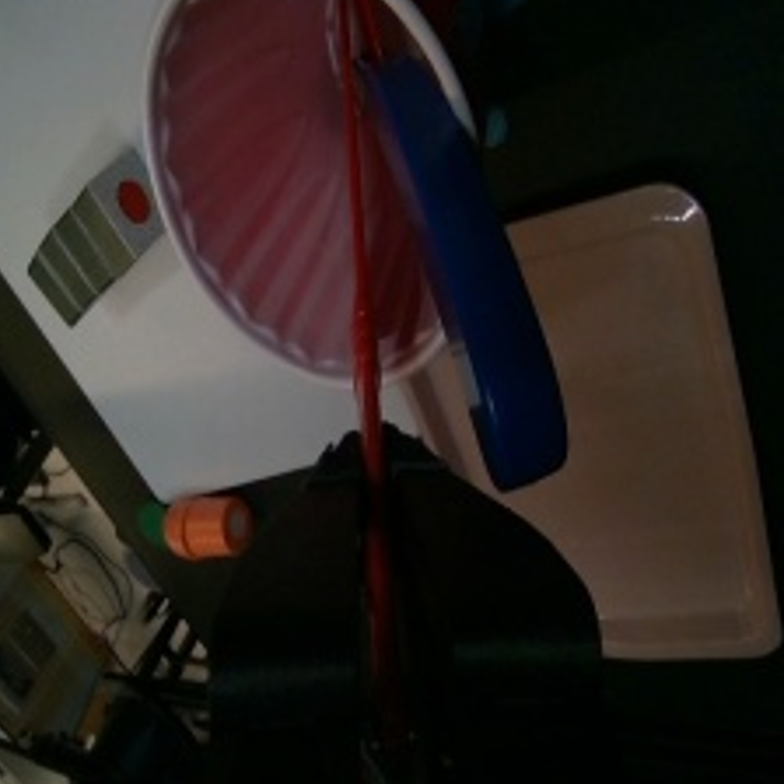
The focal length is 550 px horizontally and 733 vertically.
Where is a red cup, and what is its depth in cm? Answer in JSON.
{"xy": [246, 159], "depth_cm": 19.8}
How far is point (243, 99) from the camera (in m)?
0.19
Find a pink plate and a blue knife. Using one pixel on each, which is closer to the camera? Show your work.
Pink plate: pixel (649, 404), depth ~ 25.6 cm
Blue knife: pixel (474, 264), depth ~ 11.2 cm
Comparison: 11.2 < 25.6
Answer: blue knife
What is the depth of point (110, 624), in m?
2.23
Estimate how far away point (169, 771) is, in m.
0.69
